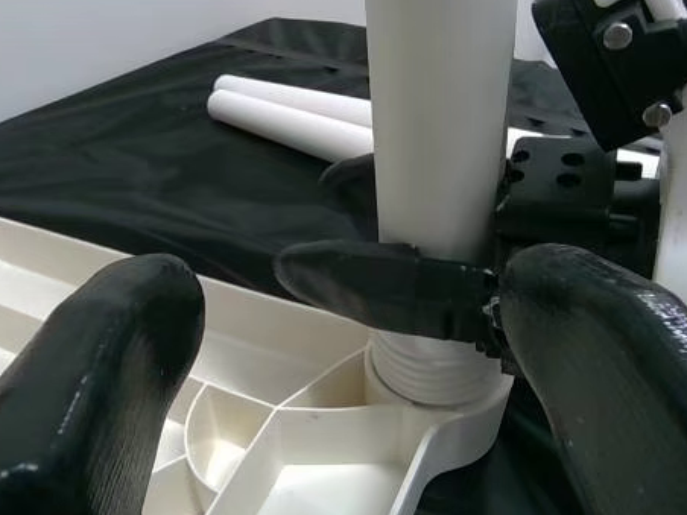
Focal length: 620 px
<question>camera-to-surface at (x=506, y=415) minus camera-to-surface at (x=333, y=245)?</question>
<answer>around 4.3 cm</answer>
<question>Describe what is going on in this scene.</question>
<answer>A black robotic gripper is holding a white tube upright, with its threaded end in the corner of a ribbed white piece. Two more white tubes lie on a black cloth behind it. Two dark, rounded fingers reach in from the lower left and right of the view.</answer>
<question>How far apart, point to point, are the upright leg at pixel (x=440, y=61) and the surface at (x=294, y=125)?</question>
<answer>around 27.1 cm</answer>
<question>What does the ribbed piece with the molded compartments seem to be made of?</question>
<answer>It seems to be made of molded plastic.</answer>
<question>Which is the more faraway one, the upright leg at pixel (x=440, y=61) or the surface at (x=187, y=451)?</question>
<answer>the surface at (x=187, y=451)</answer>
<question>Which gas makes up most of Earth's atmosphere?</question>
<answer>Nitrogen</answer>
